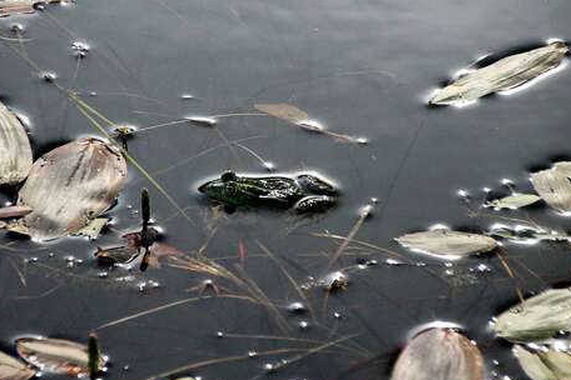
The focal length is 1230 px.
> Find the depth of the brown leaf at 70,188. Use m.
About 0.625 m from the camera.
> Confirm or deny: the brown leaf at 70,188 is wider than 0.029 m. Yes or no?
Yes
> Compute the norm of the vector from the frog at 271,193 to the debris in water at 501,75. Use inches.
They're about 6.6 in apart.
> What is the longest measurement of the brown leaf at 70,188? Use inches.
around 2.6 in
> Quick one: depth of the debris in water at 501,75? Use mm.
The debris in water at 501,75 sits about 713 mm away.
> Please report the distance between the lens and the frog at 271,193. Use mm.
It's 636 mm away.
